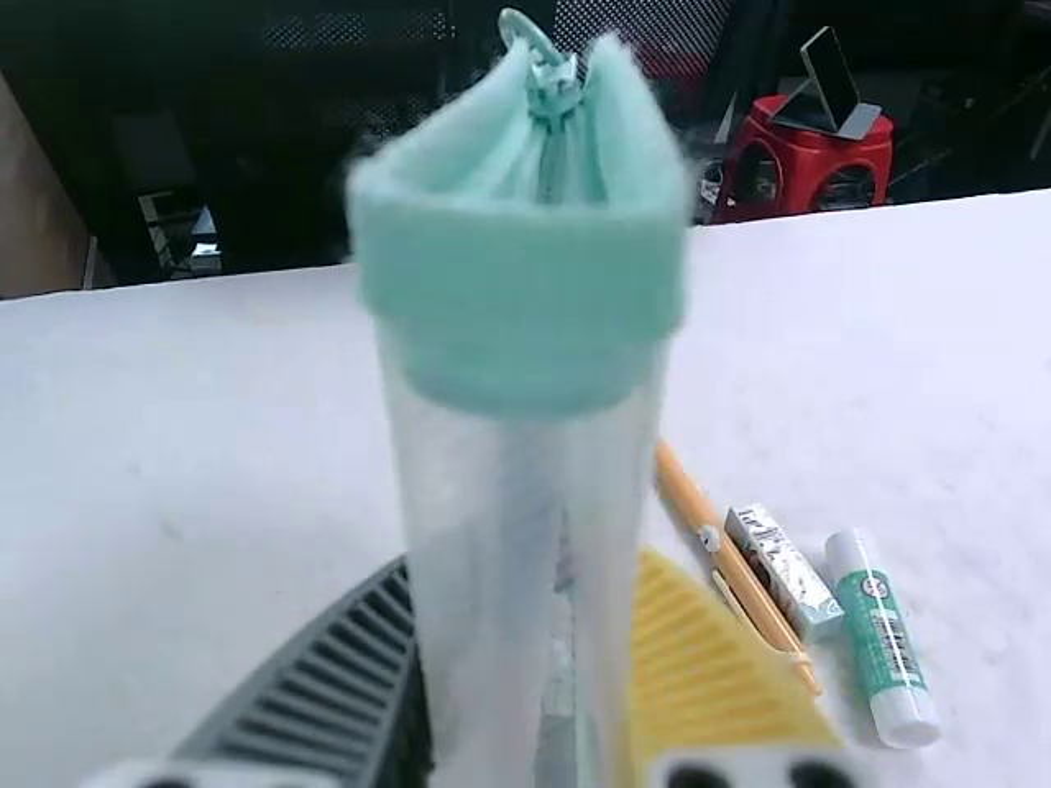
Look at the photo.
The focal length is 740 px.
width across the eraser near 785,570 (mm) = 19
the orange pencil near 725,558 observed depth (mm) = 299
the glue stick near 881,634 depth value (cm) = 26.4
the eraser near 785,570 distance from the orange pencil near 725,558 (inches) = 0.9
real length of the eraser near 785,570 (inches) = 2.3
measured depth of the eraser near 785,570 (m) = 0.289
